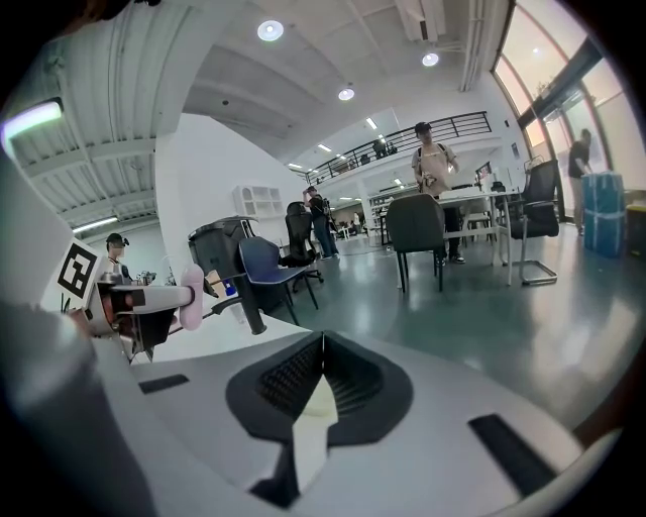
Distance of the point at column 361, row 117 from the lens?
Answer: About 427.0 cm.
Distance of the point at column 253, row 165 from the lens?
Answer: About 271.0 cm.
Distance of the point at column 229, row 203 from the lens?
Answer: About 228.1 cm.
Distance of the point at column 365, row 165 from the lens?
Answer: About 459.8 cm.
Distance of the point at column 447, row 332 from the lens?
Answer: About 66.5 cm.
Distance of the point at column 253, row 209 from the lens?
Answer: About 254.7 cm.
